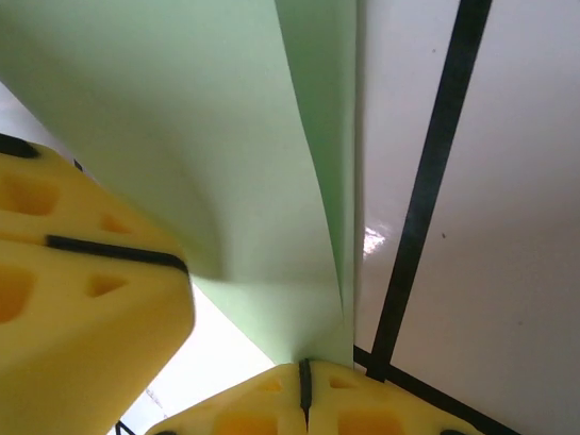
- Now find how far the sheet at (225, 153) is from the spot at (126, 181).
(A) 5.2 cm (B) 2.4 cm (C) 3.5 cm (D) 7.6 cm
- B
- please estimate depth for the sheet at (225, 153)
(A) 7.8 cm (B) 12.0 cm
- A
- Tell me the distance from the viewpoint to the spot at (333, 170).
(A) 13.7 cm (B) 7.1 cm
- B
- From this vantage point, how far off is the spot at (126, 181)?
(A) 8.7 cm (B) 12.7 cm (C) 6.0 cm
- A
